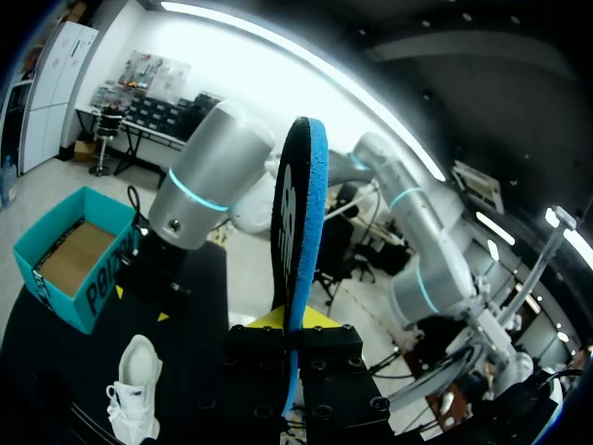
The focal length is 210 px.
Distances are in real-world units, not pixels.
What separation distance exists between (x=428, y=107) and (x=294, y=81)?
237.3cm

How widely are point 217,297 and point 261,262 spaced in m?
1.687

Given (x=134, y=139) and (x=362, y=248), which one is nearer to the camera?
(x=134, y=139)

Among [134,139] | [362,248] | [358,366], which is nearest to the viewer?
[358,366]

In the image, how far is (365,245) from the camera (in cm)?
351.2

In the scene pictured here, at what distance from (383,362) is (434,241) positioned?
1215 millimetres

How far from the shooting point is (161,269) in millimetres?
241

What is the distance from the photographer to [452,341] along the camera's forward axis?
1.966ft

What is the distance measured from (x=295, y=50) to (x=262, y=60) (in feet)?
1.545

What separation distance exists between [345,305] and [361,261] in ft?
4.222

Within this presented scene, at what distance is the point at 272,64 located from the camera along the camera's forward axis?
7.283 ft

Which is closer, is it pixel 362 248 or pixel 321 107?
pixel 321 107

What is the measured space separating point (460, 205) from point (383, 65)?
4048 mm

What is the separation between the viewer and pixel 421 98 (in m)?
2.579

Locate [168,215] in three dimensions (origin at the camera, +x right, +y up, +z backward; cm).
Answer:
(-15.5, 1.0, -21.5)

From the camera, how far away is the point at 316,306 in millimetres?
2084

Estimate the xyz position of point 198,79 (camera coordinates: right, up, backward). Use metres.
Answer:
(-1.299, 1.920, -2.033)

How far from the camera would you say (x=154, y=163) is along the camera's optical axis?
249.4 cm

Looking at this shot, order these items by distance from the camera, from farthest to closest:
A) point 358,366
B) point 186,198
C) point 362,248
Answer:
point 362,248 → point 186,198 → point 358,366

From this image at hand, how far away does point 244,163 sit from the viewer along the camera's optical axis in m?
0.221

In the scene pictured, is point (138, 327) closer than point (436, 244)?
No

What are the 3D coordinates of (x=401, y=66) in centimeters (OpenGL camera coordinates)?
(162.2, 242.6, -220.2)

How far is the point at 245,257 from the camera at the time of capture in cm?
221.8
